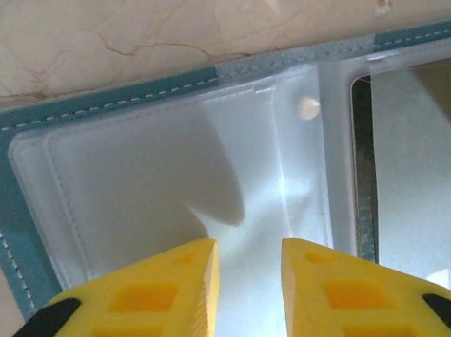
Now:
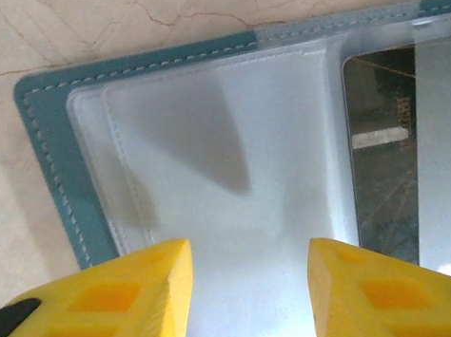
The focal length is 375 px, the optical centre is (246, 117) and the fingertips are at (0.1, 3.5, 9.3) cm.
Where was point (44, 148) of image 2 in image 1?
out of view
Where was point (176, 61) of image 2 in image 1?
[133, 100]
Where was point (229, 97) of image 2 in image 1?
[189, 136]
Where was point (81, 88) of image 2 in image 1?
[26, 133]
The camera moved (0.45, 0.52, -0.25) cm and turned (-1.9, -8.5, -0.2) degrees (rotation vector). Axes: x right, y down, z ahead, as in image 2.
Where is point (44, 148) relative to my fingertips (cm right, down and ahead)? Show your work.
Match in image 1: out of view, so can't triangulate
Depth: about 9.9 cm
Right of the camera = (x - centre x) * depth / focal length = (44 - 246) * 9.9 / 375 = -5.3 cm
Down from the camera = (y - centre y) * depth / focal length = (148 - 117) * 9.9 / 375 = 0.8 cm
From the fingertips = (right, down, depth) - fingertips = (-5.3, 0.8, 9.9) - (0.1, 3.5, 9.3) = (-5.4, -2.7, 0.6) cm
If I closed now, would that point be between the fingertips? no
